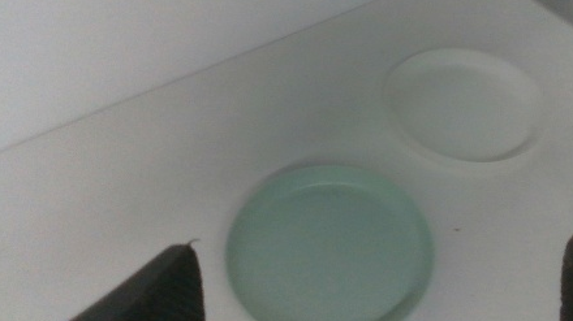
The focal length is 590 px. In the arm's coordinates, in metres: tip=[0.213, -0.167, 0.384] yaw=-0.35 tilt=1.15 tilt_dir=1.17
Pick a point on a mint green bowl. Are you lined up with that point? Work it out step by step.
Mint green bowl: at (331, 252)
Spot straight below the gripper: below the image
Gap right in the image ≈ -0.001 m
Gap up in the image ≈ 0.239 m
Image right, in the arm's axes = (cos(yaw), sin(yaw)) = (cos(-0.35), sin(-0.35)) = (0.939, -0.343)
Image up, in the arm's axes = (-sin(yaw), cos(yaw)) = (0.343, 0.939)
Move = gap right × image right + gap up × image up = -0.001 × (0.939, -0.343) + 0.239 × (0.343, 0.939) = (0.081, 0.225) m
Target = tip + move = (0.213, -0.167) + (0.081, 0.225) = (0.294, 0.058) m
Length of the move = √(0.081² + 0.225²) = 0.239 m
Lined up (within 0.02 m)? 0.239 ≥ 0.02, so no
